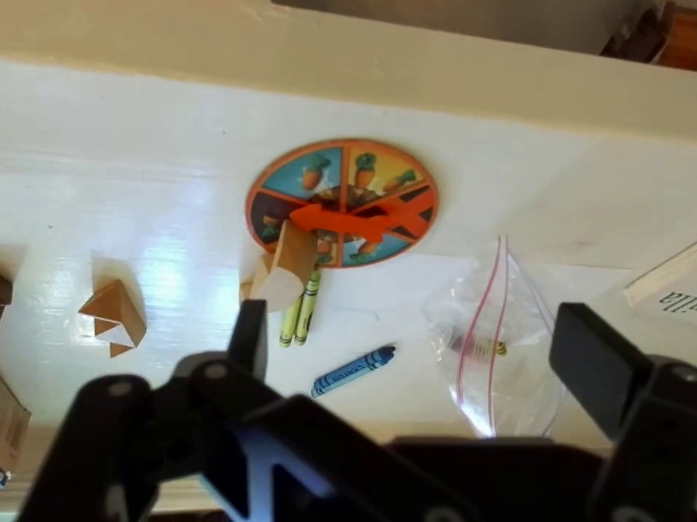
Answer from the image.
Q: How far is the spot at pixel [319, 317] from me, looking through this camera (inches)?
A: 14.1 inches
Q: Range to the spot at pixel [85, 379] (inches)?
A: 15.8 inches
Q: the block at [300, 254] vs the blue crayon at [353, 371], which is further away
A: the blue crayon
Q: Guess how far the round spinner disc at [375, 167] is from the lens. Measure in inches.
A: 9.6 inches
Q: The spot at pixel [380, 309] closer than 6 inches to the lens? (yes/no)
A: no
